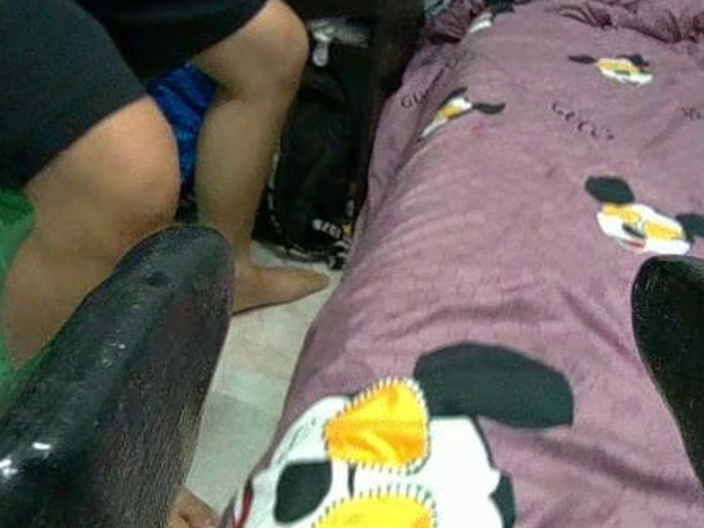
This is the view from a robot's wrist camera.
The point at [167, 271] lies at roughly 8.0 cm from the camera.
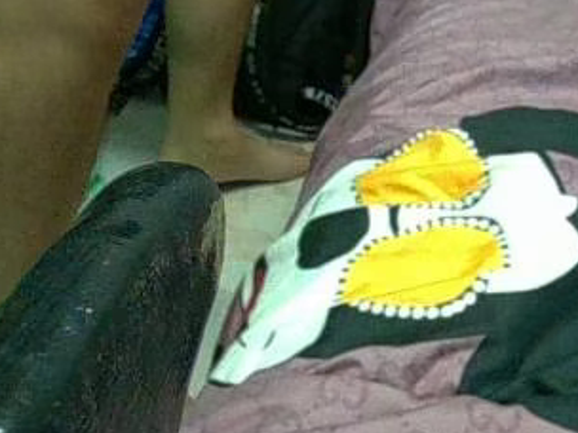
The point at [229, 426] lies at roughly 25.5 cm from the camera.
